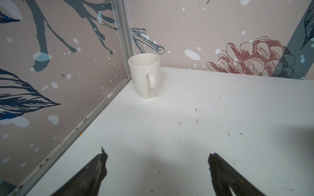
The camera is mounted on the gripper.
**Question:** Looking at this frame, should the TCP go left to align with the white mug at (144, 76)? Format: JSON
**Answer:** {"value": true}

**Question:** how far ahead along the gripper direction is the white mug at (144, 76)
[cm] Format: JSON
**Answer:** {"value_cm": 18.9}

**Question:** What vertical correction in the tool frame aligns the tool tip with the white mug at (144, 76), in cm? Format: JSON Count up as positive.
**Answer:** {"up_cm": 0.8}

